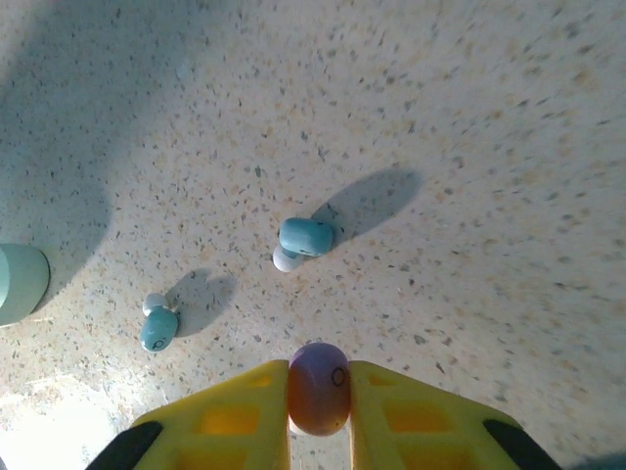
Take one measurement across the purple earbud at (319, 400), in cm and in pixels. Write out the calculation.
Actual span ~ 2.1 cm
Opposite edges: (319, 342), (319, 436)
Apparent span = 436 - 342 = 94 px
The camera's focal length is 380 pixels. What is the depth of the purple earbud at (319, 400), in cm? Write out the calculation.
Distance = focal length * actual span / apparent span = 380 * 2.1 / 94 = 8.5 cm
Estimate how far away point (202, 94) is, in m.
0.187
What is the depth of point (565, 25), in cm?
12.1
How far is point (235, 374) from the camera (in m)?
0.175
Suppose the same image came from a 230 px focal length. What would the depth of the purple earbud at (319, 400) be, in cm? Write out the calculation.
Distance = focal length * actual span / apparent span = 230 * 2.1 / 94 = 5.1 cm
